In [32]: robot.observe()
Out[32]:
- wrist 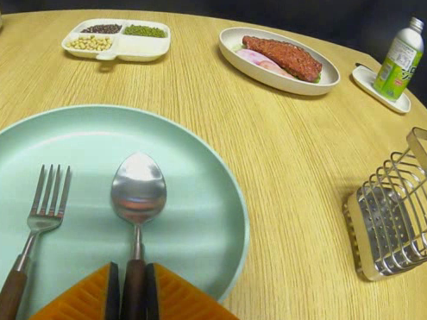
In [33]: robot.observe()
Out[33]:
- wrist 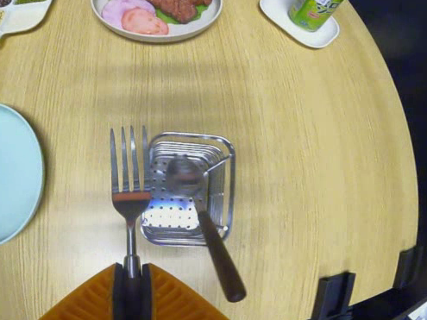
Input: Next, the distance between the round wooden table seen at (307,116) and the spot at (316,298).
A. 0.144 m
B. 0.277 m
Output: B
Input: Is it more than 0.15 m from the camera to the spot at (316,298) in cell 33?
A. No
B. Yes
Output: B
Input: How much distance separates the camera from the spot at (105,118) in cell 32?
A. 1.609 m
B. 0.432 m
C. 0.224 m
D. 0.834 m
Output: C
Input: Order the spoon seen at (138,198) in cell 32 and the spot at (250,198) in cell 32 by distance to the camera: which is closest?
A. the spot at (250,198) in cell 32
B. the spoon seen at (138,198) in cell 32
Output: B
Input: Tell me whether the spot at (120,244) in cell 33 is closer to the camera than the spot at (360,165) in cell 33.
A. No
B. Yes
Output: B
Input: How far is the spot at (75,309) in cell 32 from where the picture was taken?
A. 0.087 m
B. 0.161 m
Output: A
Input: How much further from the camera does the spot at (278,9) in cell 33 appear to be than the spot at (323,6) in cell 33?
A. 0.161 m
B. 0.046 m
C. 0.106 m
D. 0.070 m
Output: D
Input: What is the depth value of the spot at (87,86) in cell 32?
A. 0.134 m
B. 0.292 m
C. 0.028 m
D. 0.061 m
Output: B
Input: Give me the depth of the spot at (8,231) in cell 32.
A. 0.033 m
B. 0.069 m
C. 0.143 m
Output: C
